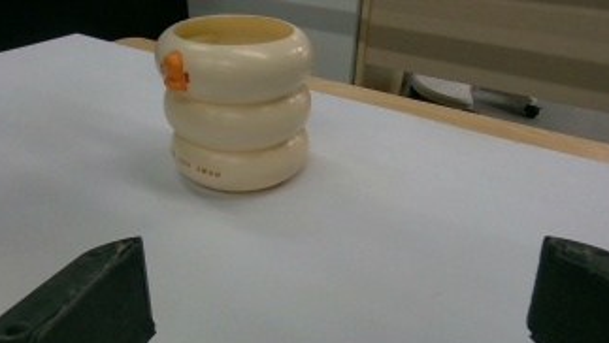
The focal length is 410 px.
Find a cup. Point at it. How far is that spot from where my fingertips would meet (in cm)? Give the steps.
Where the fingertips would meet: pixel (335, 249), depth ≈ 11.2 cm
Cup: pixel (236, 102), depth ≈ 25.0 cm
Forward = object depth - fingertip depth = 25.0 - 11.2 = 13.8 cm
Right of the fingertips ≈ -4.9 cm
Down from the fingertips ≈ -8.1 cm
Straight-line distance = √(forward² + right² + down²) = √(13.8² + (-4.9)² + (-8.1)²) = 16.7 cm
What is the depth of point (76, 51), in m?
0.535
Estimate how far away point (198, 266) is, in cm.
23.7
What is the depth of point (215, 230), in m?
0.262
